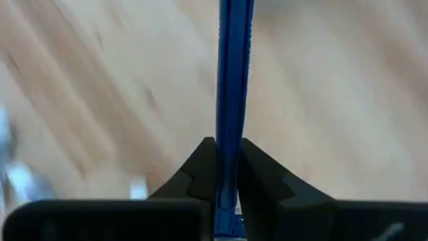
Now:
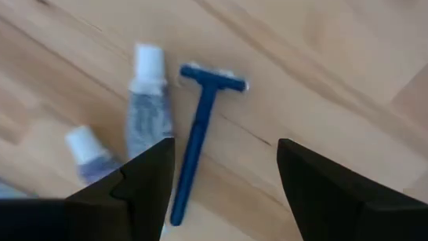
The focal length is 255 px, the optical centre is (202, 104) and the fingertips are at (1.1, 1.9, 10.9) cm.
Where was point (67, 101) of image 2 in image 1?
[134, 159]
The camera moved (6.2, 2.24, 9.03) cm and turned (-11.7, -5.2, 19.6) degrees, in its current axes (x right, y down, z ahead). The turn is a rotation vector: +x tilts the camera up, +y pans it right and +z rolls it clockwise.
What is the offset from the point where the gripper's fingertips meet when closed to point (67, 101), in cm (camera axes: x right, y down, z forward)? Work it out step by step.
Same point in image 1: (134, 159)
Lens distortion: small
Corrected for the turn = (134, 159) rotated by (11.7, 5.2, -19.6) degrees = (172, 121)
Parallax in x = 172 - 67 = 105 px
Pixels from centre = 172 - 202 = -30 px
Depth = (focal length · move right - pixels from centre · move ahead) / parallax = (255 · 6.2 - (-30) · 9.03) / 105 = (1581 - (-270.9)) / 105 = 1851.9 / 105 = 17.6 cm
Right of the camera = (x - centre x) · depth / focal length = (67 - 202) · 17.6 / 255 = -9.3 cm
Down from the camera = (y - centre y) · depth / focal length = (101 - 104) · 17.6 / 255 = -0.2 cm
From the fingertips = (right, down, depth) - fingertips = (-9.3, -0.2, 17.6) - (1.1, 1.9, 10.9) = (-10.4, -2.1, 6.7) cm
Between the fingers? no
